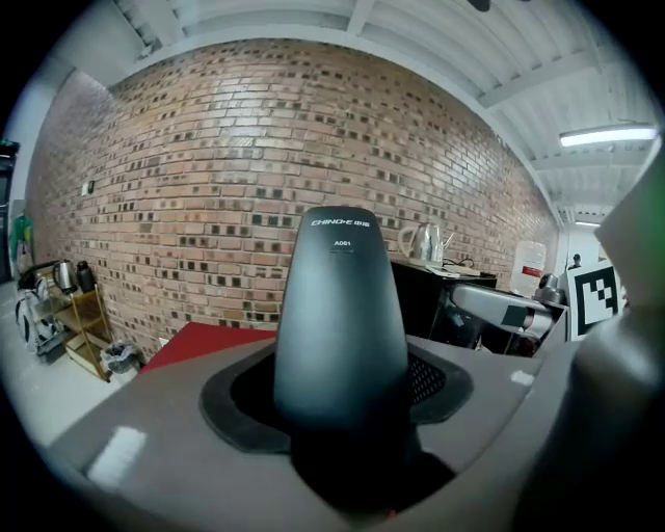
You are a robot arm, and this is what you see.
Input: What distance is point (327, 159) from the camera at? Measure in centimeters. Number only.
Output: 65.2
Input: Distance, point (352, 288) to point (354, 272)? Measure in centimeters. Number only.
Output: 1.0
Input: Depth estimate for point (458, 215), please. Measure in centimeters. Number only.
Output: 86.9
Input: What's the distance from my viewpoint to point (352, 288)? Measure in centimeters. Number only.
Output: 9.1
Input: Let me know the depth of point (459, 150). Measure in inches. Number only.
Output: 31.2
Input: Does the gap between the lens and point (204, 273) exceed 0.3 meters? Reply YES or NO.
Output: YES
